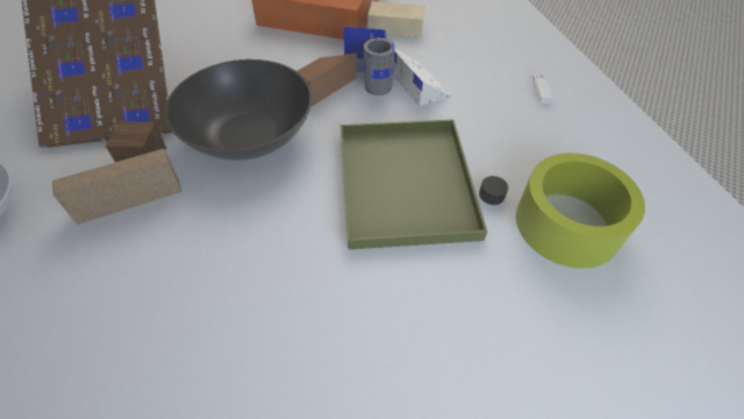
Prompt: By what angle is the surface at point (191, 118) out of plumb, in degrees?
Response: 39 deg

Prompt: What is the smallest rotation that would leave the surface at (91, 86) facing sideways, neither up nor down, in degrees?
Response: 55 deg

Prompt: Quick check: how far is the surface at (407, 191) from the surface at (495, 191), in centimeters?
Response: 8.7 centimeters

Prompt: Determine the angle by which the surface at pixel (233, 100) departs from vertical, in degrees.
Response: 49 deg

